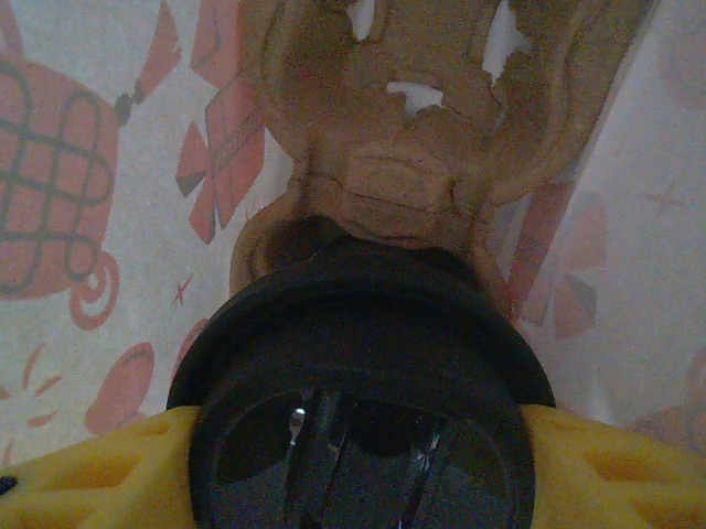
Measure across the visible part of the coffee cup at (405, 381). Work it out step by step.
Physical size ≈ 7.2 cm
Edges: (173, 381), (547, 381)
Size in the image = 547 - 173 = 374 px
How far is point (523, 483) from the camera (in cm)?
7.2
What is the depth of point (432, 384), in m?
0.064
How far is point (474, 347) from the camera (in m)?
0.079
